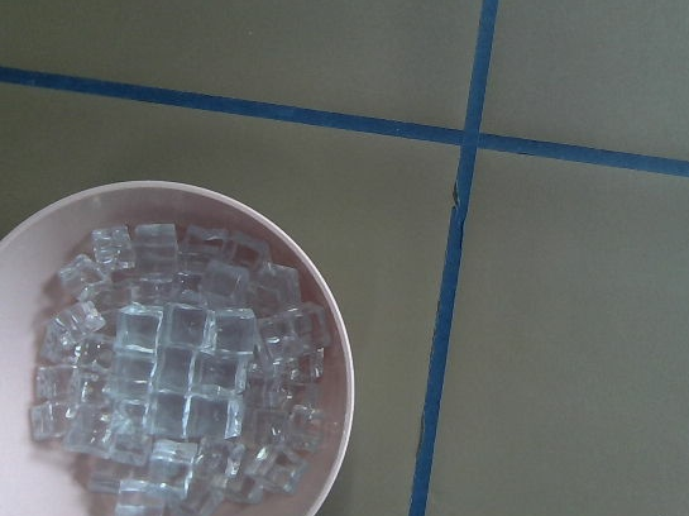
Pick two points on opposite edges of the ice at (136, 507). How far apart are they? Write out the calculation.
True size ≈ 2.5 cm
Endpoints: (116, 504), (163, 511)
Size in the image = √((163 − 116)² + (511 − 504)²) = 48 px
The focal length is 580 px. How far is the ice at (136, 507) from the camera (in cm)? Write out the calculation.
Distance = focal length × true size / size in the image = 580 × 2.5 / 48 = 30.2 cm
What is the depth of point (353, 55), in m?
0.39
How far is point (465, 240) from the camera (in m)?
0.38
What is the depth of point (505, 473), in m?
0.37
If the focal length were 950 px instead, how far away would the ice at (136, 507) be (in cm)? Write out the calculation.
Distance = focal length × true size / size in the image = 950 × 2.5 / 48 = 49.5 cm
